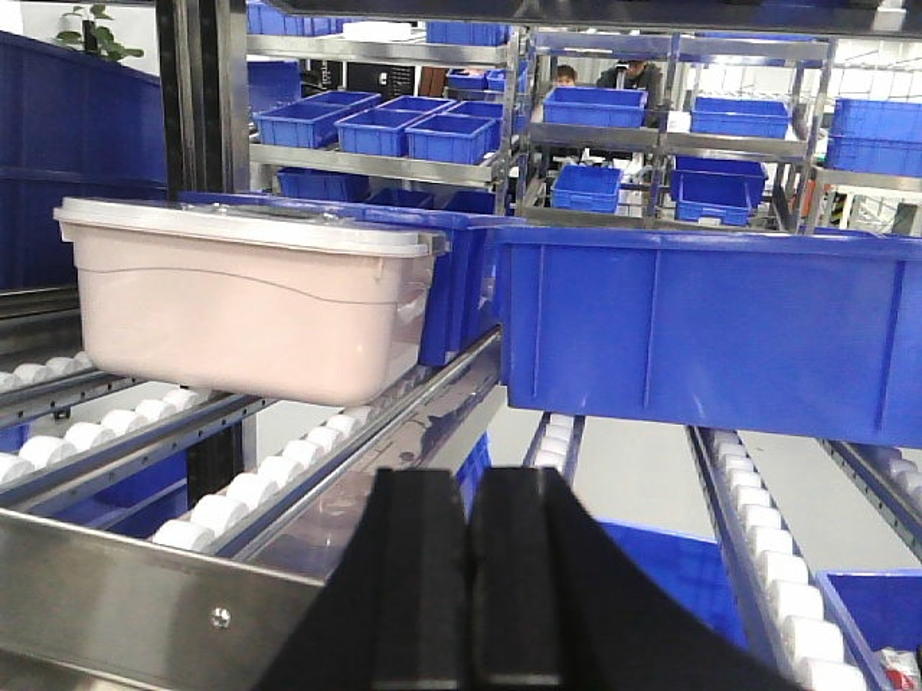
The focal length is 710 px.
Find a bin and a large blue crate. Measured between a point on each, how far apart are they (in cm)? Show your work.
Bin: at (245, 294), depth ≈ 57.1 cm
Large blue crate: at (708, 326), depth ≈ 60.7 cm
Gap in the image plane ≈ 38.2 cm
Depth gap = 60.7 - 57.1 = 3.6 cm
Total distance = sqrt(gap in the image plane^2 + depth gap^2) = sqrt(38.2^2 + 3.6^2) = 38.4 cm
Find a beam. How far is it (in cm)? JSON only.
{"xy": [130, 606], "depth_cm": 31.1}
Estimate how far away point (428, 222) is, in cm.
72.5
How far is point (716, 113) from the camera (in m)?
2.08
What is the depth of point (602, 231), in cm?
58.9
